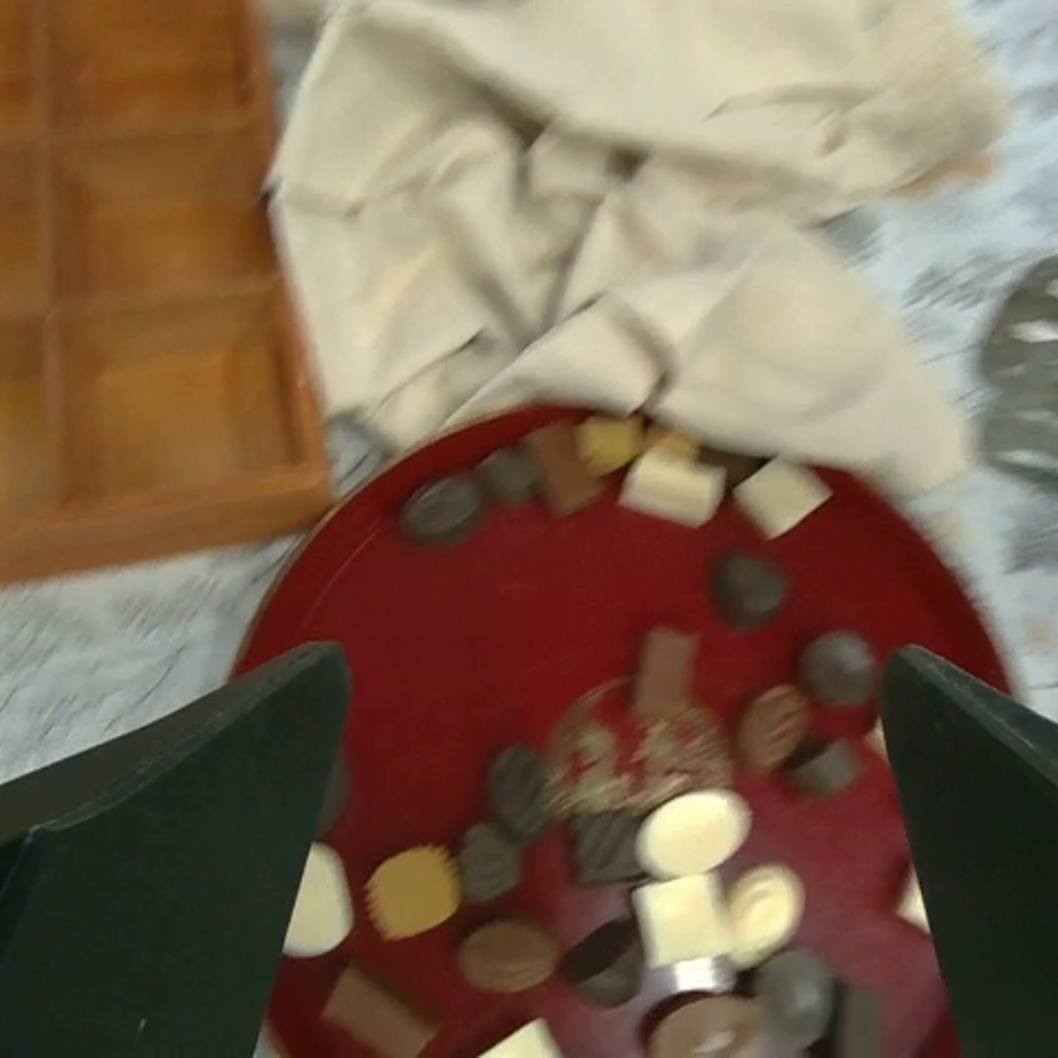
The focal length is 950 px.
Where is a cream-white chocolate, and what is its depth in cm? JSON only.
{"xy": [691, 832], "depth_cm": 33.9}
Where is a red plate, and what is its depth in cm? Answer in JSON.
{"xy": [483, 627], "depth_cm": 37.1}
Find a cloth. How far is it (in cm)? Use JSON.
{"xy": [567, 164], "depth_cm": 41.3}
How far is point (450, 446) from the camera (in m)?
0.38
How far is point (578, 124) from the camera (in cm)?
39.8
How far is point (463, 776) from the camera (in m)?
0.35
